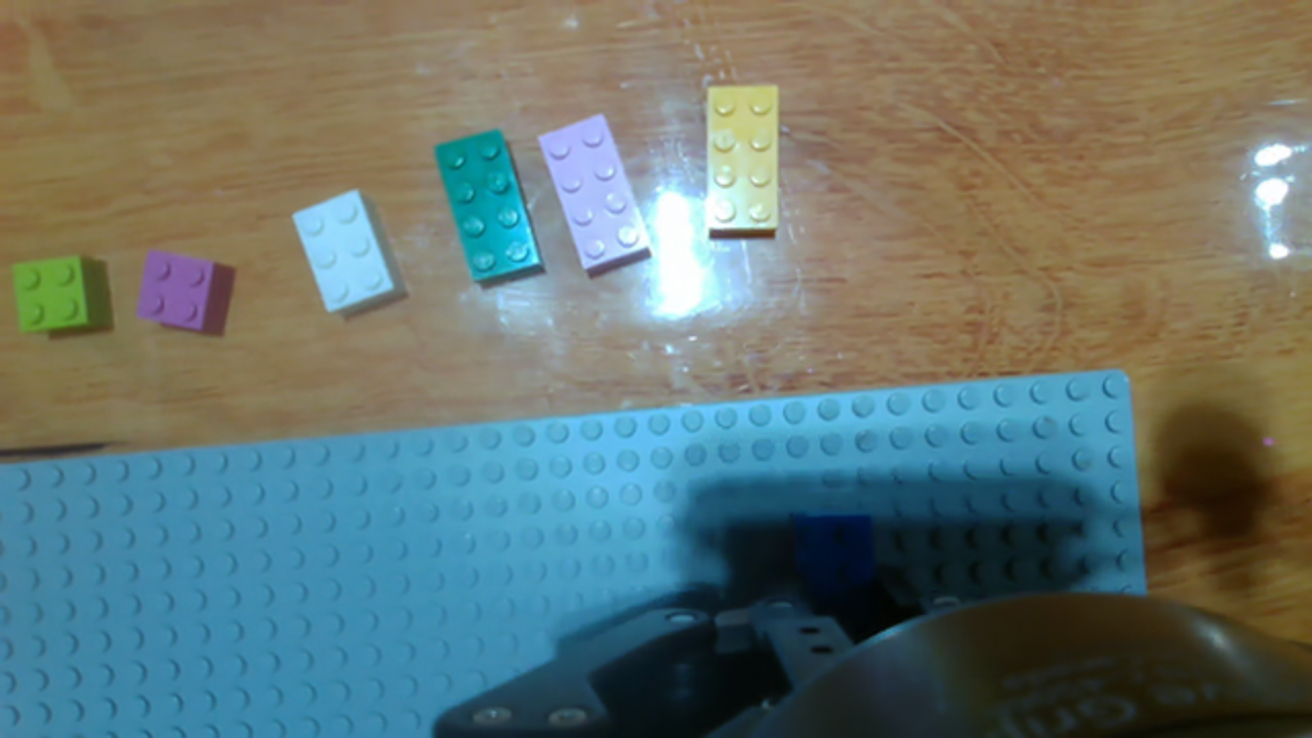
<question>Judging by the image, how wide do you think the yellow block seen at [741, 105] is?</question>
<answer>1.5 cm</answer>
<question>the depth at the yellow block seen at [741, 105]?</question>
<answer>20.3 cm</answer>
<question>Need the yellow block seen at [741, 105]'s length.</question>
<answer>3.2 cm</answer>
